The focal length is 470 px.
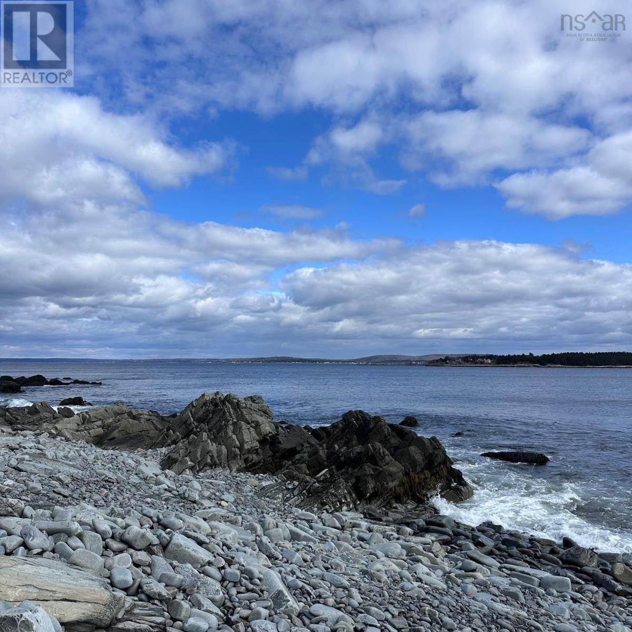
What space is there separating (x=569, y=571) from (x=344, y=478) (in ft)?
23.4

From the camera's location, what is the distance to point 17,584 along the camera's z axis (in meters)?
5.35

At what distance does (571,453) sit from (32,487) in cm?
2516

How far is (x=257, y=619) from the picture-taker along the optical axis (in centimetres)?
626

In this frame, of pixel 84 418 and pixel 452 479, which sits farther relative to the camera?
pixel 84 418

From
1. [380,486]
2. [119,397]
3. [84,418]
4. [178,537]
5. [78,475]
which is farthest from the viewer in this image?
[119,397]

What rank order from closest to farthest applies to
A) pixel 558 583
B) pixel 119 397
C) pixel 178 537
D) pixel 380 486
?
pixel 178 537 → pixel 558 583 → pixel 380 486 → pixel 119 397

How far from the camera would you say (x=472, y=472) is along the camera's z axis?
2105 centimetres

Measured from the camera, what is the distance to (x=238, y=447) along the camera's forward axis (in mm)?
21094

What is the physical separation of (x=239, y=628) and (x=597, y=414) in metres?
44.7

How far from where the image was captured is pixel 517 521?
14820mm

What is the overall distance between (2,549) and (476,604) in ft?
23.9

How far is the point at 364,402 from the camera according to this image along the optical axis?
54.2m

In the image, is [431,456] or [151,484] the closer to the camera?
[151,484]

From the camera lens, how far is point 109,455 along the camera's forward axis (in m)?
19.2

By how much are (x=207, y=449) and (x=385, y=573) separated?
13.0 m

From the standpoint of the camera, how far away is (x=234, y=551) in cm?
794

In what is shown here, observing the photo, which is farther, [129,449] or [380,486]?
[129,449]

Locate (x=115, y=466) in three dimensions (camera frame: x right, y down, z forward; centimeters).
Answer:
(-687, 517, 1619)

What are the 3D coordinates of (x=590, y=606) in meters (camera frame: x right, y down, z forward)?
(5.24, 5.55, 9.02)

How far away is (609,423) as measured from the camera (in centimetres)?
3666

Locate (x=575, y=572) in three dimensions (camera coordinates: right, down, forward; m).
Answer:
(6.13, 6.05, 11.15)

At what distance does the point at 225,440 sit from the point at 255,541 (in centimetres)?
1279
